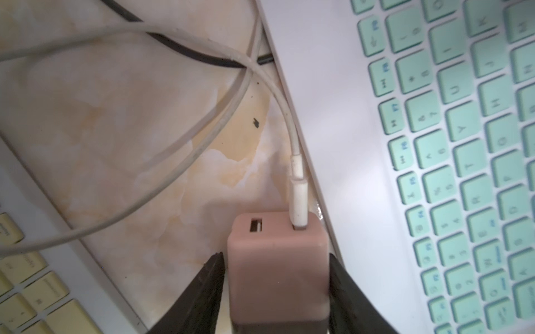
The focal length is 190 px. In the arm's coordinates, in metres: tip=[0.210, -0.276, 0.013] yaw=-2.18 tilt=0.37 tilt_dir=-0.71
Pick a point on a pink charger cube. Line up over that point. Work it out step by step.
Pink charger cube: pixel (277, 275)
Going straight down, the gripper lands at: (269, 265)
Error right in the image ≈ 0.003 m
Error up in the image ≈ 0.012 m, ignoring height (the point only appears below the landing spot because of the viewpoint)
Image right, in the arm's axes = (cos(yaw), sin(yaw)) = (cos(-2.18), sin(-2.18)) = (-0.572, -0.820)
Image up, in the arm's axes = (-sin(yaw), cos(yaw)) = (0.820, -0.572)
Move = error right * image right + error up * image up = 0.003 * (-0.572, -0.820) + 0.012 * (0.820, -0.572) = (0.008, -0.009) m
Goal = tip + move = (0.210, -0.276) + (0.008, -0.009) = (0.218, -0.285) m
Distance to move = sqrt(0.008^2 + (-0.009)^2) = 0.012 m
Lined up before the move (within 0.02 m)? 0.012 < 0.02, so yes
